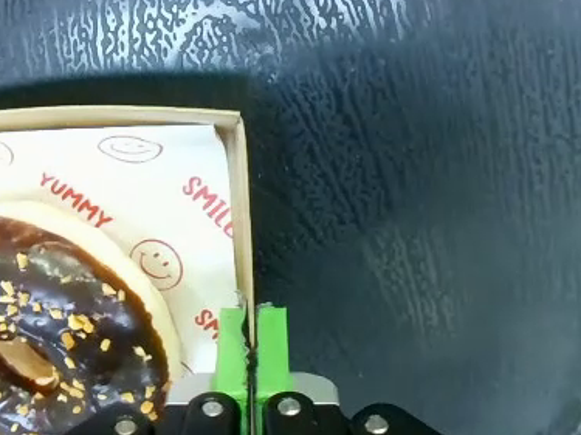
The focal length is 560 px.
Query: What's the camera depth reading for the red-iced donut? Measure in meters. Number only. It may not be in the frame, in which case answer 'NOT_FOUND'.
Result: NOT_FOUND
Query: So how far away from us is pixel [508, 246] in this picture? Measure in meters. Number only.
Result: 0.175
